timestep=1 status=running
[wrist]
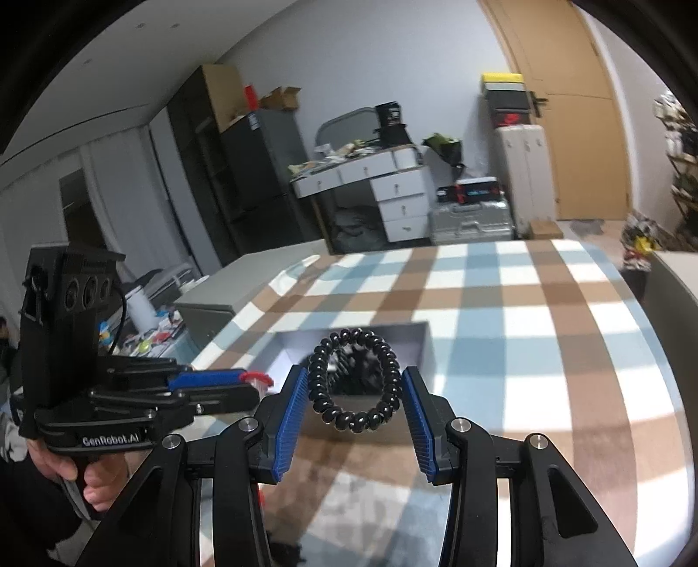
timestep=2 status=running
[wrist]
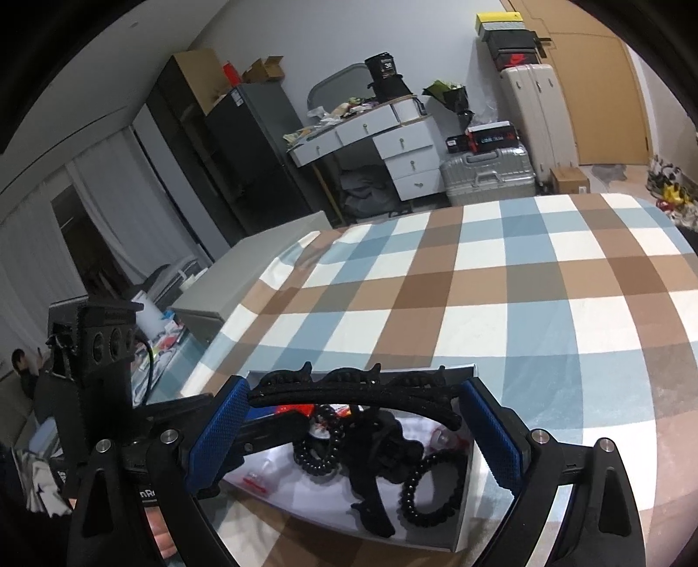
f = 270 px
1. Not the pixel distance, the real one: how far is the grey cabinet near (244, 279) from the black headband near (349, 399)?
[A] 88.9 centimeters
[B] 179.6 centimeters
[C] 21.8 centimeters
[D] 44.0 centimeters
[D]
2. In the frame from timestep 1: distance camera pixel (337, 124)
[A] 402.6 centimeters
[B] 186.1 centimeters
[B]
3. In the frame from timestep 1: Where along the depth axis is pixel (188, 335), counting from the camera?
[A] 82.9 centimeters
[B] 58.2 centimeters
[A]
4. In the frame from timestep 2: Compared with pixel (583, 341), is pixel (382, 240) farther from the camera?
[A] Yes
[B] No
[A]
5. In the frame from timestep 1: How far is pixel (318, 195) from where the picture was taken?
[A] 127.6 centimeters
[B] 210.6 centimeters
[B]
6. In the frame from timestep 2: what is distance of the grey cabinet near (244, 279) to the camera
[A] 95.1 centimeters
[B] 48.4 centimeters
[B]
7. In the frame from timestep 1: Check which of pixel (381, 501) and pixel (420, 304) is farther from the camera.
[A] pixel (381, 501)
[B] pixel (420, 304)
[B]
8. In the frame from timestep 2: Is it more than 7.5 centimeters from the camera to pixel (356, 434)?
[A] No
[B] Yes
[B]
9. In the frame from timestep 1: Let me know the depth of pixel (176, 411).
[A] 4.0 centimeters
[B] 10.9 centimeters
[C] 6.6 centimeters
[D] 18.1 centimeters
[B]
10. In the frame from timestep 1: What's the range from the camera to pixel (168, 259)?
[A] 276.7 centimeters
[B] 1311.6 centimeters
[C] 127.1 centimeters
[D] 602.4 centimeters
[A]
